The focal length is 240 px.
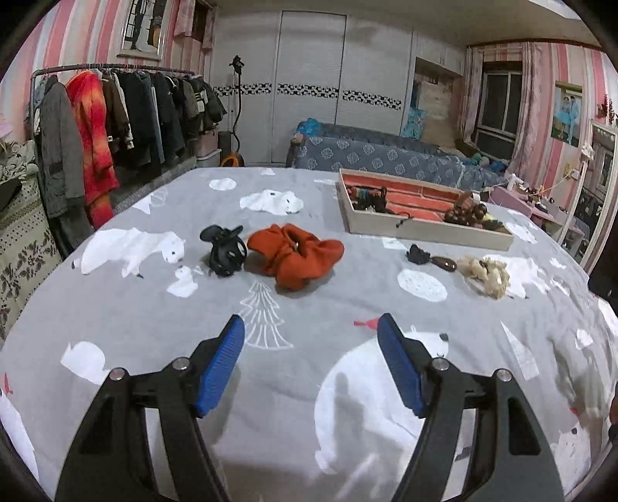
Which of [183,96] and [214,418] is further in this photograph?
[183,96]

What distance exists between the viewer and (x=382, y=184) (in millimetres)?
522

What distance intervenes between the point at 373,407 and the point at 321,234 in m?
0.232

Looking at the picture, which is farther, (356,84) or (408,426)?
(356,84)

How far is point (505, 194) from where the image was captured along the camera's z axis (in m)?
1.408

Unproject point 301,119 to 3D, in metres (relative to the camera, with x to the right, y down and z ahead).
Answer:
(-0.122, -1.947, 3.081)

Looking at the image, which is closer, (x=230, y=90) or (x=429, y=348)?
(x=429, y=348)

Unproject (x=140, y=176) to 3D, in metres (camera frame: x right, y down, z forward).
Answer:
(-1.311, -0.598, 1.428)

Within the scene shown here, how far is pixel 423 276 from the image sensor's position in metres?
0.262

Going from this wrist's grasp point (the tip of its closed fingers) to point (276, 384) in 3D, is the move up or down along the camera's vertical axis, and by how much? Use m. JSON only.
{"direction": "down", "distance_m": 0.056}

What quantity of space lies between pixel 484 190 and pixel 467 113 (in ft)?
6.320

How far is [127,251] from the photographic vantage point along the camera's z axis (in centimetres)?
24.6

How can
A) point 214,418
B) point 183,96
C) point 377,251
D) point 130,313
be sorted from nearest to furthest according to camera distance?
point 214,418 → point 130,313 → point 377,251 → point 183,96

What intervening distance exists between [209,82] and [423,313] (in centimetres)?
390.9

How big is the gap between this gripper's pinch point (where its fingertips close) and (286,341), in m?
0.062

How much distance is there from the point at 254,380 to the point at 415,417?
0.117 meters

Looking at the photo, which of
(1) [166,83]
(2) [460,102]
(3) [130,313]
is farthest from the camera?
(2) [460,102]

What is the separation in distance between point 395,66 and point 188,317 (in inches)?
153.45

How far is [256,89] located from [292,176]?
323.1 cm

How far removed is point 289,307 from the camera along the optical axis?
20.9 cm

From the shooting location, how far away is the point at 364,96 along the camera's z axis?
2855 millimetres

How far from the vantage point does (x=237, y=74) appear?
7.958 feet

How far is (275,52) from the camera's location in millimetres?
2456

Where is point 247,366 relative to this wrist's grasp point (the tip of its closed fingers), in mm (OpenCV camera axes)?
(-45, 48, 25)

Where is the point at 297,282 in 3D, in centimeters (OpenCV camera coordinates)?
(-1.0, 2.7, 21.7)

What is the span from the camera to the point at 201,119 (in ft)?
6.024

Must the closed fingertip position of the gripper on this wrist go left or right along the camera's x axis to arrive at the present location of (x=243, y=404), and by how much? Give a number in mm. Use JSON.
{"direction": "left", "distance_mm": 43}
